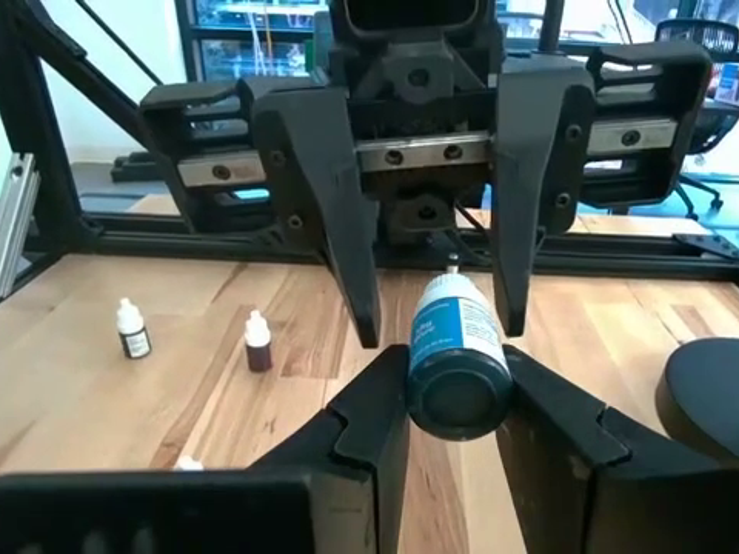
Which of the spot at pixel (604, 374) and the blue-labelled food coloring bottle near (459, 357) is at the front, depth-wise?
the blue-labelled food coloring bottle near (459, 357)

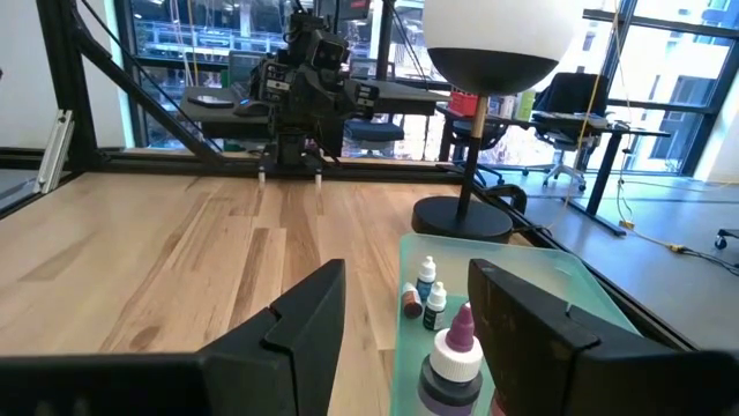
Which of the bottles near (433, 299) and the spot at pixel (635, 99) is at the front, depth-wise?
the bottles near (433, 299)

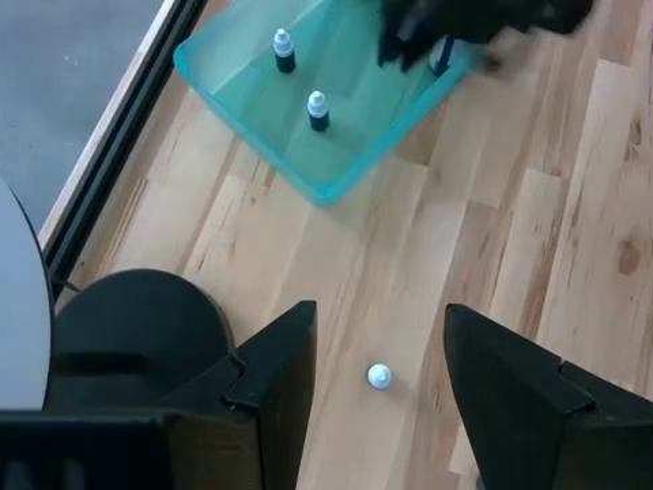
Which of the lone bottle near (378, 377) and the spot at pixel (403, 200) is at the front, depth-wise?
the lone bottle near (378, 377)

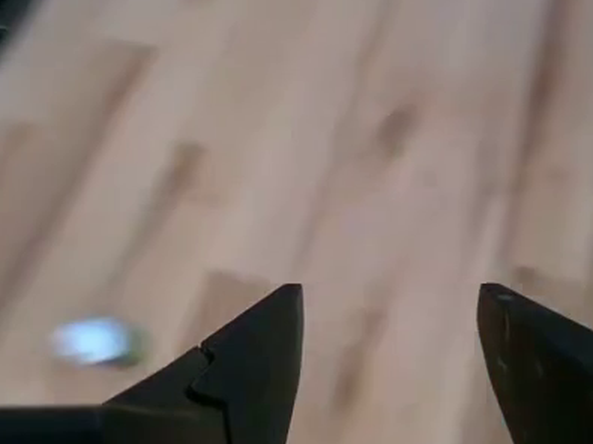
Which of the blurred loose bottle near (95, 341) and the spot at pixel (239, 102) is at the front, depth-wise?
the blurred loose bottle near (95, 341)

